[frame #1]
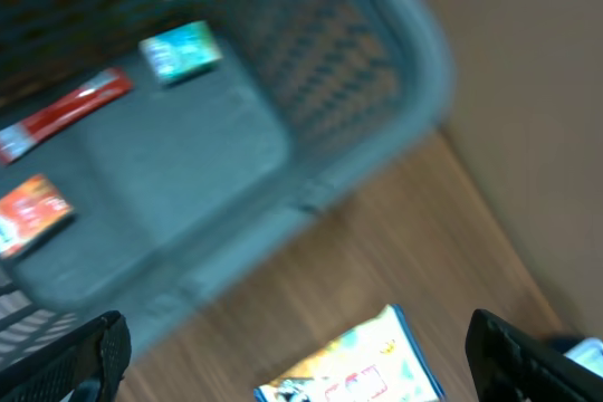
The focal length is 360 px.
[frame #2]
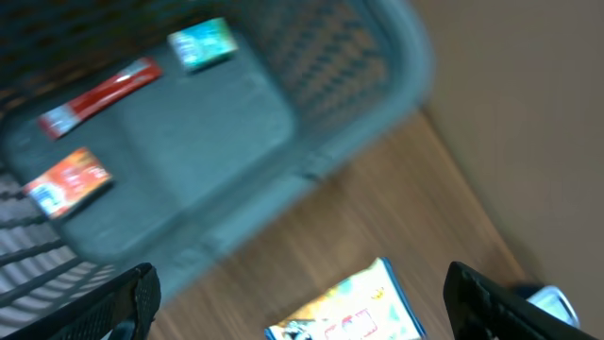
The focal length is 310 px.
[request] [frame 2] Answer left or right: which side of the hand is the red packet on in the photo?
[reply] left
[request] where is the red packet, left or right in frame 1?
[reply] left
